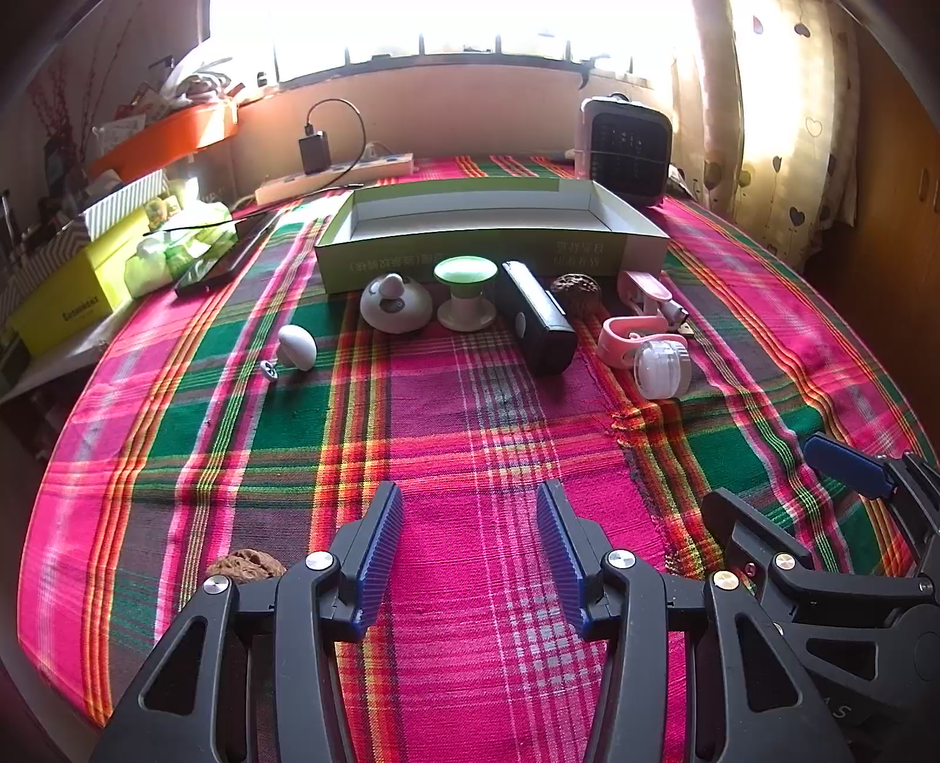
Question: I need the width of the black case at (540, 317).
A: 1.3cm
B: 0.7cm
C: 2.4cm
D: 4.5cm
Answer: C: 2.4cm

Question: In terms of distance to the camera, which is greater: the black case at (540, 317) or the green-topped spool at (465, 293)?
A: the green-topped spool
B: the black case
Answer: A: the green-topped spool

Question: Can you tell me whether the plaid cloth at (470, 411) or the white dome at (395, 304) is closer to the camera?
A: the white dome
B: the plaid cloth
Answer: B: the plaid cloth

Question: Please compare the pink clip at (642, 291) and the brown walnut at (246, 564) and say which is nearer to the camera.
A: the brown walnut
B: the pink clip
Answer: A: the brown walnut

